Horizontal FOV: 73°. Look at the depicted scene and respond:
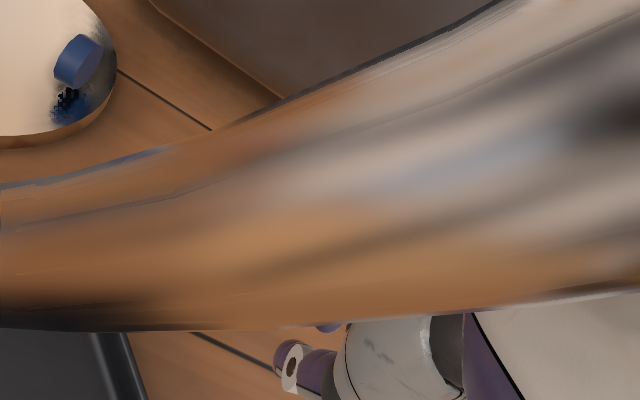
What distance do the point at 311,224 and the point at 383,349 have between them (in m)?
0.072

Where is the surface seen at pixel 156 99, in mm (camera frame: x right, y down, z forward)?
(-108, -66, 286)

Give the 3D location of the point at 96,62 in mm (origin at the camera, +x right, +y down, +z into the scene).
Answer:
(-123, -75, 238)

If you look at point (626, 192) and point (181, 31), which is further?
point (181, 31)

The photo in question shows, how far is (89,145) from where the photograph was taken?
24.5 centimetres

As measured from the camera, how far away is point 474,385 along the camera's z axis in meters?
0.080

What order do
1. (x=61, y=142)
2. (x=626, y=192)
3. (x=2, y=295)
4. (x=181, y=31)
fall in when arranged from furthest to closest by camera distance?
(x=181, y=31) → (x=61, y=142) → (x=2, y=295) → (x=626, y=192)

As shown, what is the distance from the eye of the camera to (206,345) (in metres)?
0.230

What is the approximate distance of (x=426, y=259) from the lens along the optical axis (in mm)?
35

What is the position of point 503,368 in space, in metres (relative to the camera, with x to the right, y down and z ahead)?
(0.032, 0.029, 0.075)

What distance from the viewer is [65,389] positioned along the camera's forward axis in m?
0.185

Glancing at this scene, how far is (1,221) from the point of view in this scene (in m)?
0.066

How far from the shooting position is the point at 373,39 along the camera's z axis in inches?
10.57

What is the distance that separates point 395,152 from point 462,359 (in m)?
0.067

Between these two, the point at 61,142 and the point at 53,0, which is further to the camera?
the point at 53,0

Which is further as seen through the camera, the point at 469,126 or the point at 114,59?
the point at 114,59

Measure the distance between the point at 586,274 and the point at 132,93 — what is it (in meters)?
0.292

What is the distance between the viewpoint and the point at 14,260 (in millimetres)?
63

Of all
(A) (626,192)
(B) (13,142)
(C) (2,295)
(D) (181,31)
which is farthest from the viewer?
(D) (181,31)

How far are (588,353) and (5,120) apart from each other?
0.253 meters

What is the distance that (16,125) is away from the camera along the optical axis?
0.215 metres

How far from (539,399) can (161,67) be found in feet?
0.986

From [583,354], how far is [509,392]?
13 millimetres
